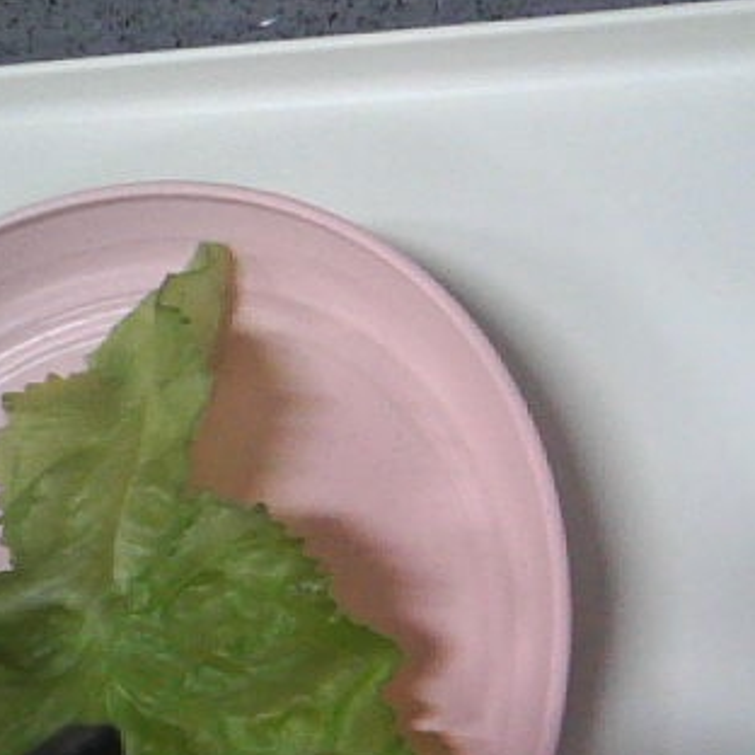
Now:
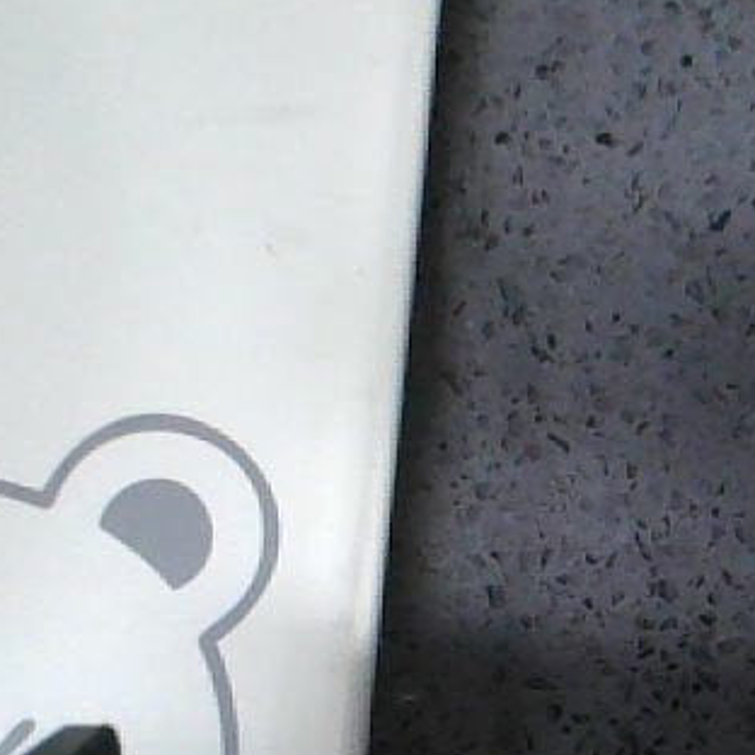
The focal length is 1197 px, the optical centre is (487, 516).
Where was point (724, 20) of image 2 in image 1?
out of view
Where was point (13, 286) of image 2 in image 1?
[701, 651]
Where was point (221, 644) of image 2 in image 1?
out of view
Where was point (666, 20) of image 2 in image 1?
out of view
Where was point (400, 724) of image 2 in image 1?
out of view
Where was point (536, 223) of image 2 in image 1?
out of view
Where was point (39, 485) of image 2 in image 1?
out of view
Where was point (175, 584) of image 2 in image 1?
out of view
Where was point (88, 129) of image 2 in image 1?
out of view
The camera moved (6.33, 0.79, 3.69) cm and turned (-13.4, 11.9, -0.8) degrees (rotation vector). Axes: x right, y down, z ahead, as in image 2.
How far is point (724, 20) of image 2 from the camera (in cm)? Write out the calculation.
Match in image 1: out of view, so can't triangulate
Depth by eye ~ 17.9 cm
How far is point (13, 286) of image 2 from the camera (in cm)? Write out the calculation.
Match in image 1: (701, 651)
Lens distortion: small
Without the rotation = (701, 651) rotated by (13.4, -11.9, 0.8) degrees = (449, 370)
Shift in x = 449 - 13 = 436 px
Pixels from centre = 449 - 487 = -38 px
Depth = (focal length * move right - pixels from centre * move ahead) / shift = (1197 * 6.33 - (-38) * 3.69) / 436 = (7577.01 - (-140.22)) / 436 = 7717.23 / 436 = 17.7 cm
